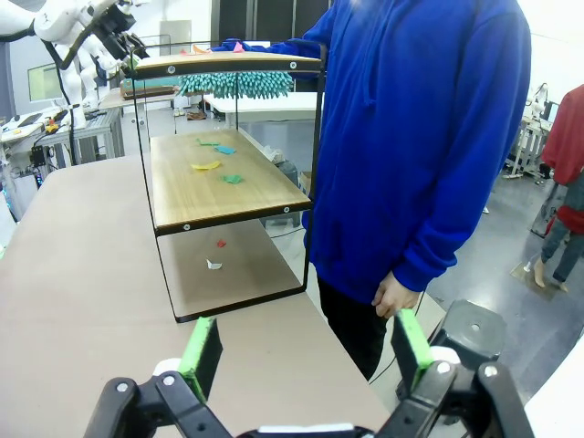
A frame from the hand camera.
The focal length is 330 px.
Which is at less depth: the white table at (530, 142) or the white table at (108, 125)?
The white table at (108, 125) is closer to the camera.

